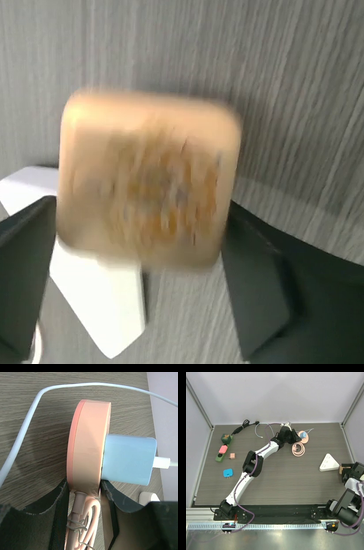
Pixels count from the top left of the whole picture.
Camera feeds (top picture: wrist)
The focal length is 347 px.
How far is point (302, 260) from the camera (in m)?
0.080
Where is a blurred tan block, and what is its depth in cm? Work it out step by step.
Location: (150, 186)
Endpoints: (59, 170), (231, 190)
Size in the image = √((231 − 59)² + (190 − 170)²) = 173 px
Physical size ≈ 6.5 cm
Depth = focal length × physical size / size in the image = 347 × 6.5 / 173 = 13.0 cm
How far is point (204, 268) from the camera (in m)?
0.126
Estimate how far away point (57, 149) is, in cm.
25.6
